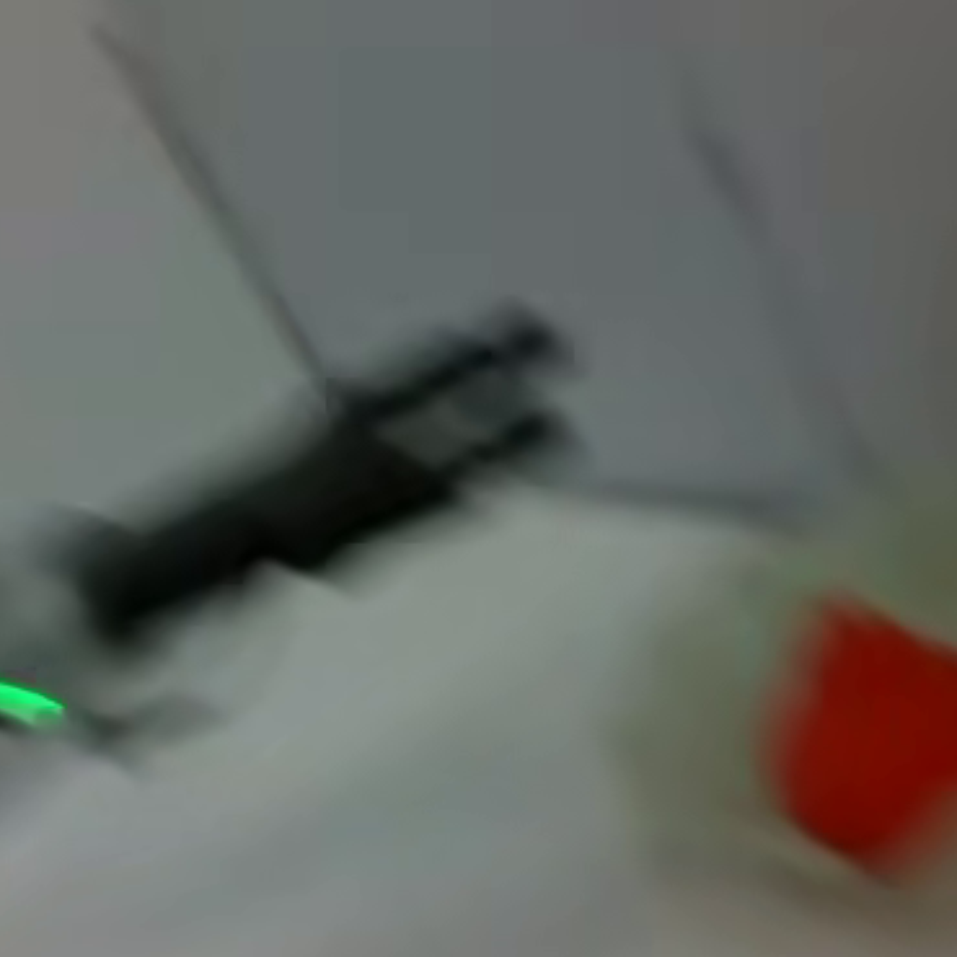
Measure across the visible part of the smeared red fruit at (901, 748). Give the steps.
Real size ≈ 8.1 cm
Edge pixels: (849, 857), (950, 647)
Apparent size = √((950 − 849)² + (857 − 647)²) = 233 px
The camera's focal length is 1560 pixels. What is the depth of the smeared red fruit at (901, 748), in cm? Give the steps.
Depth = focal length × real size / apparent size = 1560 × 8.1 / 233 = 54.2 cm
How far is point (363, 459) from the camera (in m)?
0.54
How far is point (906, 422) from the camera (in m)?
0.66
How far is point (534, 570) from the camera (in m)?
0.92
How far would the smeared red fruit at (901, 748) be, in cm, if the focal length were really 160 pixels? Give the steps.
Depth = focal length × real size / apparent size = 160 × 8.1 / 233 = 5.6 cm
